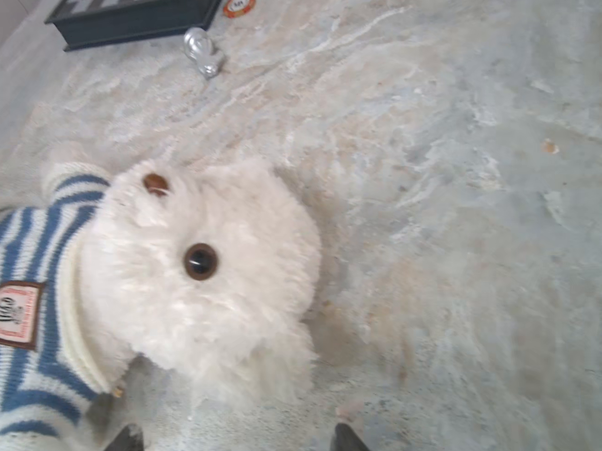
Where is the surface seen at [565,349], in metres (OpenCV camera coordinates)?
(0.128, 0.059, 0.184)

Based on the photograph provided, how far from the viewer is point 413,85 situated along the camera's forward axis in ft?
0.949

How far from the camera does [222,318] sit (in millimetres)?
133

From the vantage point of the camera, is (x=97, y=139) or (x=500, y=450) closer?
(x=500, y=450)

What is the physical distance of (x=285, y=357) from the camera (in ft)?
0.485

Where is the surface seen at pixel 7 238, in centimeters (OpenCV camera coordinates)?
(-17.1, 0.5, 15.0)

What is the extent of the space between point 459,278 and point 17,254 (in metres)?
0.257

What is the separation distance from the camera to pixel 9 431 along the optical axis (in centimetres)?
11.1

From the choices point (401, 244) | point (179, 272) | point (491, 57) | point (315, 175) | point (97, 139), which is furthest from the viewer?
point (97, 139)

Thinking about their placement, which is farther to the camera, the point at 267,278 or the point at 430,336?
the point at 430,336

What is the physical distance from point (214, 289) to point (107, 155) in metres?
0.260

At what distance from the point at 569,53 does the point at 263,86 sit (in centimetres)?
22.2

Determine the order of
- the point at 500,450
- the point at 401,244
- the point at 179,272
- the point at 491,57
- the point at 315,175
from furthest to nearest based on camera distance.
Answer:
the point at 491,57 > the point at 315,175 > the point at 401,244 > the point at 500,450 > the point at 179,272

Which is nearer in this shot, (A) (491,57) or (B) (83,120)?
(A) (491,57)

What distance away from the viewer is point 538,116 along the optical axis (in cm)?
25.8

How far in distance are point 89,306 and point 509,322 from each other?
22.4 centimetres

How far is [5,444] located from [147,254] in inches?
4.16

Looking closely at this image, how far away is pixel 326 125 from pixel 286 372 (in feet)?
0.641

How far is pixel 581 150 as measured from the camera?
0.792 ft

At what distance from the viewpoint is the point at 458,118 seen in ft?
0.873

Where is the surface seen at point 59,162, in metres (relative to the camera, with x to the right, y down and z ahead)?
(-0.168, -0.043, 0.192)

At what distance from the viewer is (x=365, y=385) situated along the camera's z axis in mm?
178

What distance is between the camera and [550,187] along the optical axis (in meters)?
0.231
